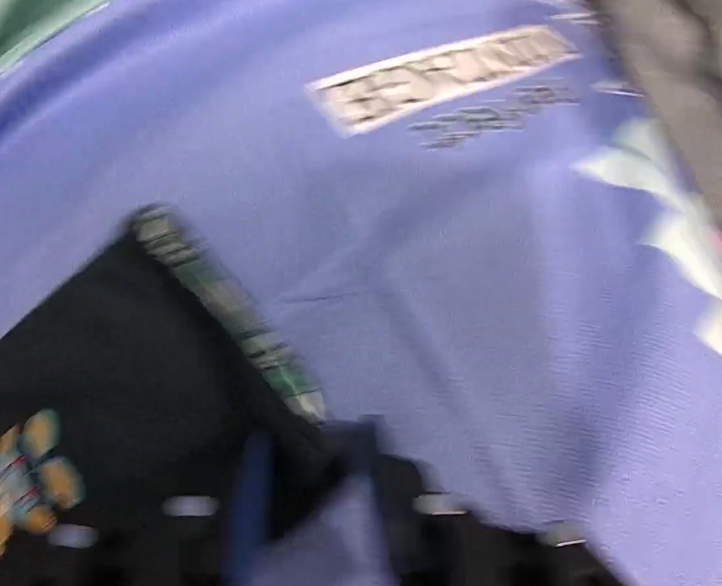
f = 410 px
(1) Does the point at (239, 227) sit beyond the 2.9 inches mark from the camera? Answer yes or no.
Solution: yes
(2) How far is the point at (581, 151) from me, looking through this camera in inches?
Solution: roughly 7.4 inches
(3) closer one? the point at (593, 45) / the point at (123, 304)
Solution: the point at (123, 304)
